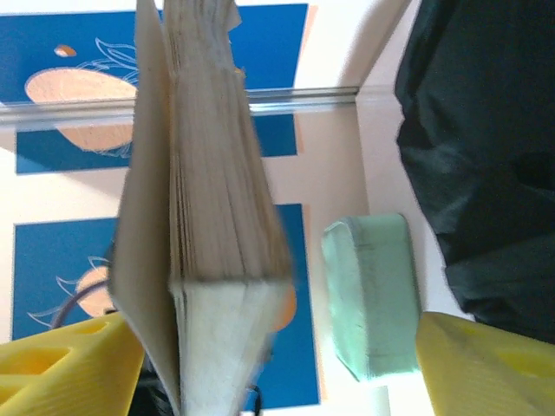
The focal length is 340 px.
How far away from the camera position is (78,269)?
0.696 m

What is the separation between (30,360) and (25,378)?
0.014 metres

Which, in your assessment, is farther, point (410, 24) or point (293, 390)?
point (293, 390)

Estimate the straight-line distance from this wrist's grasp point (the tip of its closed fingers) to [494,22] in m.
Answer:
0.194

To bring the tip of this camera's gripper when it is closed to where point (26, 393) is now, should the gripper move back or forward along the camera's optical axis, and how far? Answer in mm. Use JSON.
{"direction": "back", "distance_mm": 37}

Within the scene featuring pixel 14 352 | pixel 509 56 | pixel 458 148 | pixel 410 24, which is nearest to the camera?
pixel 14 352

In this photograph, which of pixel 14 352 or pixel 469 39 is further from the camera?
pixel 469 39

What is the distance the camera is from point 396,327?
1.567 ft

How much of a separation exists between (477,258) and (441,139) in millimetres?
89

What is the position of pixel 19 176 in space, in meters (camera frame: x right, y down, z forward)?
(-0.554, -0.066, 0.730)

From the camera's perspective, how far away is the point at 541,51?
0.162m

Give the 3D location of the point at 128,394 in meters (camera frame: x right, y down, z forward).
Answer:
(-0.038, 0.049, 0.088)

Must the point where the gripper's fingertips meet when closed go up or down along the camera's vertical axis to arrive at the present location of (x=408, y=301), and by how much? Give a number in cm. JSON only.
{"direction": "down", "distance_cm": 10.1}

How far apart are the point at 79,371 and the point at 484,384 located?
0.080 metres

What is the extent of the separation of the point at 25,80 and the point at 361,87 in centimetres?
65.8

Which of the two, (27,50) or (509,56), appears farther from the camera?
(27,50)

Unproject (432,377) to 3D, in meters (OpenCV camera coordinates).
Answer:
(0.040, 0.044, 0.086)

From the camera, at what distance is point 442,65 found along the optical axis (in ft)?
0.740

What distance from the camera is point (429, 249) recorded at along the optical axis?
1.471 ft

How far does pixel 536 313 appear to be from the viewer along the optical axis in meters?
0.213

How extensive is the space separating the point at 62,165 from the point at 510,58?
80.8cm

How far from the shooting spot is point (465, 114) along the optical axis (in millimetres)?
219

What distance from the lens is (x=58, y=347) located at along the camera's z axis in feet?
0.235

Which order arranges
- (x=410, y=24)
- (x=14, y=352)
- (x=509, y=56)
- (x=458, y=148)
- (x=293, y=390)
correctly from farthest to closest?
(x=293, y=390) > (x=410, y=24) > (x=458, y=148) > (x=509, y=56) > (x=14, y=352)

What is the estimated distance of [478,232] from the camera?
0.245m

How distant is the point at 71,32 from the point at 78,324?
1.900 feet

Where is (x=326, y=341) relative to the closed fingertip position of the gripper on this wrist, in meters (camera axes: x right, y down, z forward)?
(0.104, 0.243, 0.599)
